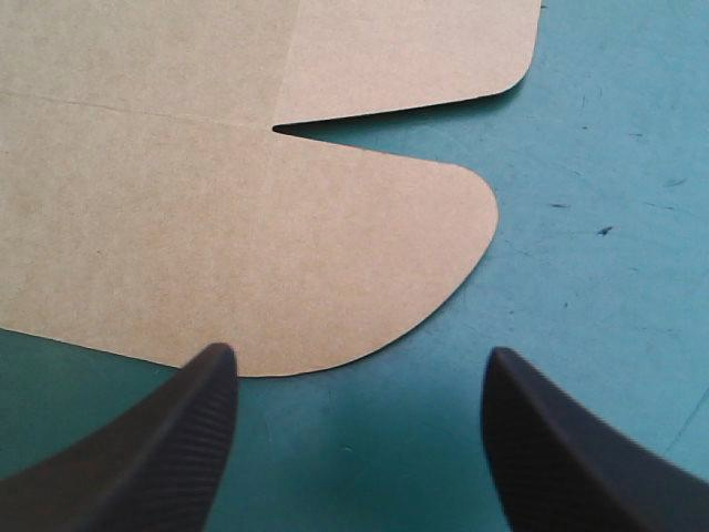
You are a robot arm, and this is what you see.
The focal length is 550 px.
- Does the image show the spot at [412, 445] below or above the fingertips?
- In the image, the spot at [412, 445] is below the fingertips.
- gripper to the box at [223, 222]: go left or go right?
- Confirmed: left.
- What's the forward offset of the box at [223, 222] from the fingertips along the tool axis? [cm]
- Estimated 10.8 cm.
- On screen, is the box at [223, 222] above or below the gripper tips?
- The box at [223, 222] appears above the gripper tips in the image.
